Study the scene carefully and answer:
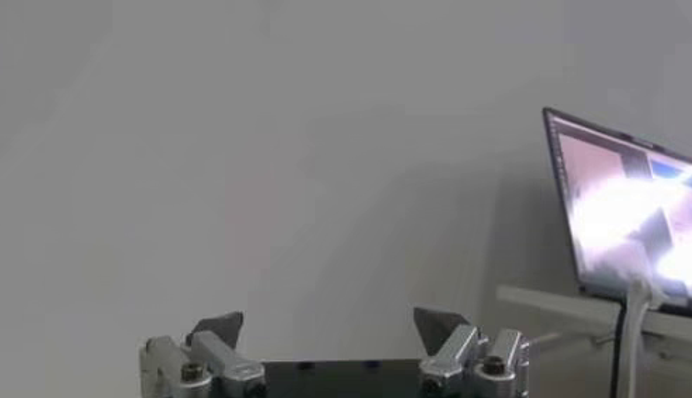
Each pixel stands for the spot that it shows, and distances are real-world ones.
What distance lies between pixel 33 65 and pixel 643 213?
780 mm

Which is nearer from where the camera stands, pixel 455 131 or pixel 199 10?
pixel 199 10

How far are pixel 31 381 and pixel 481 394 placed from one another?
516mm

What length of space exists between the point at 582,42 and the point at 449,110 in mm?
286

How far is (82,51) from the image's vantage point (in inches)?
20.24

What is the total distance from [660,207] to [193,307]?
644 mm

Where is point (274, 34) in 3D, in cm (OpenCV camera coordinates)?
(-9.1, -20.9, 59.5)

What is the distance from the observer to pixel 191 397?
0.437 feet

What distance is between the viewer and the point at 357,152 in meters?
0.622

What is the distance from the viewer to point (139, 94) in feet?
1.747

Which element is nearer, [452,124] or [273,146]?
[273,146]

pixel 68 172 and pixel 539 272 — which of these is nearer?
pixel 68 172

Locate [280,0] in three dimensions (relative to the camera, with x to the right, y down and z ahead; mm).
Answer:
(-85, -254, 602)

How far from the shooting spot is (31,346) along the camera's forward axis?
0.471 meters

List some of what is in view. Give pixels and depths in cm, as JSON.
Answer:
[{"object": "laptop", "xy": [653, 213], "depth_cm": 65.6}]

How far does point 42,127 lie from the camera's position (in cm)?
49.4

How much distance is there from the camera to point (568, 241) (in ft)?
1.855

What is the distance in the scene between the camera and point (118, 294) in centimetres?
50.6
